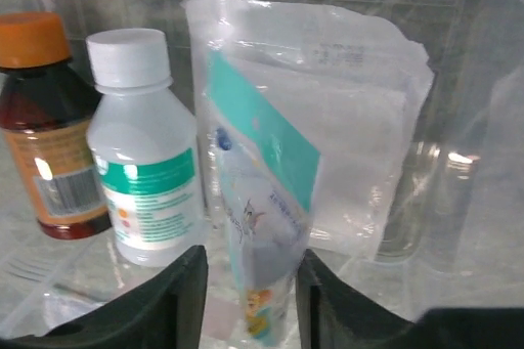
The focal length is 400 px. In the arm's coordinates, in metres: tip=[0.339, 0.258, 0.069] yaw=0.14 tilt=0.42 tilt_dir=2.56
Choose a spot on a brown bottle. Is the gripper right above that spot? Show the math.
Brown bottle: pixel (45, 110)
Where the gripper would land: (298, 176)
Gap right in the image ≈ -0.098 m
Gap up in the image ≈ 0.037 m
Image right, in the arm's axes = (cos(yaw), sin(yaw)) = (cos(0.14), sin(0.14)) = (0.990, 0.140)
Image up, in the arm's axes = (-sin(yaw), cos(yaw)) = (-0.140, 0.990)
Move = gap right * image right + gap up * image up = -0.098 * (0.990, 0.140) + 0.037 * (-0.140, 0.990) = (-0.102, 0.023) m
Goal = tip + move = (0.339, 0.258) + (-0.102, 0.023) = (0.237, 0.281) m
Distance to move = sqrt((-0.102)^2 + 0.023^2) = 0.105 m
Lined up (within 0.02 m)? 0.105 >= 0.02, so no
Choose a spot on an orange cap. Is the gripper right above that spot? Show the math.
Orange cap: pixel (27, 39)
Where the gripper would land: (298, 176)
Gap right in the image ≈ -0.100 m
Gap up in the image ≈ 0.064 m
Image right, in the arm's axes = (cos(yaw), sin(yaw)) = (cos(0.14), sin(0.14)) = (0.990, 0.140)
Image up, in the arm's axes = (-sin(yaw), cos(yaw)) = (-0.140, 0.990)
Move = gap right * image right + gap up * image up = -0.100 * (0.990, 0.140) + 0.064 * (-0.140, 0.990) = (-0.108, 0.049) m
Goal = tip + move = (0.339, 0.258) + (-0.108, 0.049) = (0.231, 0.307) m
Distance to move = sqrt((-0.108)^2 + 0.049^2) = 0.119 m
Lined up (within 0.02 m)? 0.119 >= 0.02, so no
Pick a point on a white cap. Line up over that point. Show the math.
White cap: pixel (127, 56)
Where the gripper would land: (298, 176)
Gap right in the image ≈ -0.056 m
Gap up in the image ≈ 0.061 m
Image right, in the arm's axes = (cos(yaw), sin(yaw)) = (cos(0.14), sin(0.14)) = (0.990, 0.140)
Image up, in the arm's axes = (-sin(yaw), cos(yaw)) = (-0.140, 0.990)
Move = gap right * image right + gap up * image up = -0.056 * (0.990, 0.140) + 0.061 * (-0.140, 0.990) = (-0.064, 0.053) m
Goal = tip + move = (0.339, 0.258) + (-0.064, 0.053) = (0.275, 0.311) m
Distance to move = sqrt((-0.064)^2 + 0.053^2) = 0.083 m
Lined up before moving (within 0.02 m)? 0.083 >= 0.02, so no
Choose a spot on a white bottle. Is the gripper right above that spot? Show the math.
White bottle: pixel (142, 131)
Where the gripper would land: (298, 176)
Gap right in the image ≈ -0.052 m
Gap up in the image ≈ 0.035 m
Image right, in the arm's axes = (cos(yaw), sin(yaw)) = (cos(0.14), sin(0.14)) = (0.990, 0.140)
Image up, in the arm's axes = (-sin(yaw), cos(yaw)) = (-0.140, 0.990)
Move = gap right * image right + gap up * image up = -0.052 * (0.990, 0.140) + 0.035 * (-0.140, 0.990) = (-0.056, 0.027) m
Goal = tip + move = (0.339, 0.258) + (-0.056, 0.027) = (0.283, 0.285) m
Distance to move = sqrt((-0.056)^2 + 0.027^2) = 0.062 m
Lined up (within 0.02 m)? 0.062 >= 0.02, so no
